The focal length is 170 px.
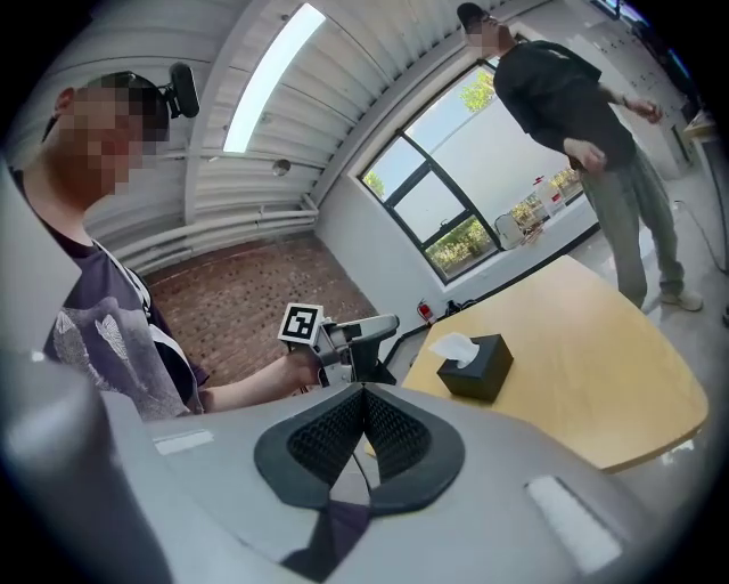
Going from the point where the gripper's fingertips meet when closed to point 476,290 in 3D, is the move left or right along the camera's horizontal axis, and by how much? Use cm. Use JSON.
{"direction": "right", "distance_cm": 143.2}

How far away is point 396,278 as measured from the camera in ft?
8.42

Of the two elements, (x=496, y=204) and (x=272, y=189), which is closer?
(x=496, y=204)

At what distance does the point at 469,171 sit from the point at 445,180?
0.33 metres

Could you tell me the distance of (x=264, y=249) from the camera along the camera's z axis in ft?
6.85

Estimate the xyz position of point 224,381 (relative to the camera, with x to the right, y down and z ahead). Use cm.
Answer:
(-121.6, 75.9, 116.4)

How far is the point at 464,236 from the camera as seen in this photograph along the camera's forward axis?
210.8cm

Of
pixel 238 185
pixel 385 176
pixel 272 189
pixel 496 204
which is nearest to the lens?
pixel 238 185

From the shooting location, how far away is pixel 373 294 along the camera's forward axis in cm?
285.7

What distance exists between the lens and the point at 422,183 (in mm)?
2085

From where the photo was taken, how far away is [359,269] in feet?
9.21

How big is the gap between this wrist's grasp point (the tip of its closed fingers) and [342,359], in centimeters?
17.7

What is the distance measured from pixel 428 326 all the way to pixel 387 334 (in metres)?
2.48

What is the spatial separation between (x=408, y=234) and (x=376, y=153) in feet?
4.32

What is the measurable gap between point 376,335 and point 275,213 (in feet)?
7.47

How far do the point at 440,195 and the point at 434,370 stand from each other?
235.2cm

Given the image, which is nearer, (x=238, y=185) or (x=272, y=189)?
(x=238, y=185)

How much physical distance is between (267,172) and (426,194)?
2.07 metres

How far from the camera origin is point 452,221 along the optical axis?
2.09 m

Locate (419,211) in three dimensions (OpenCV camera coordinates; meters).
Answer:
(0.777, -1.171, 2.254)

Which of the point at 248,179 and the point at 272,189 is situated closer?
the point at 248,179

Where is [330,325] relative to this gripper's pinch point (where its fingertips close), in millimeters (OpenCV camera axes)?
(-48, -2, 167)

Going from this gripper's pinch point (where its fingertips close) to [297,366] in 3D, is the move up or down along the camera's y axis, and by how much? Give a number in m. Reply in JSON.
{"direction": "down", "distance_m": 0.057}

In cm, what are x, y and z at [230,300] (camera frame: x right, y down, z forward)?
(-138.8, 6.6, 152.6)

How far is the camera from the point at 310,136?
1.55m

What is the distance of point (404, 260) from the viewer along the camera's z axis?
7.933 ft

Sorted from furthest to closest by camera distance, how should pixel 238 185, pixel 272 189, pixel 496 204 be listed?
1. pixel 272 189
2. pixel 496 204
3. pixel 238 185
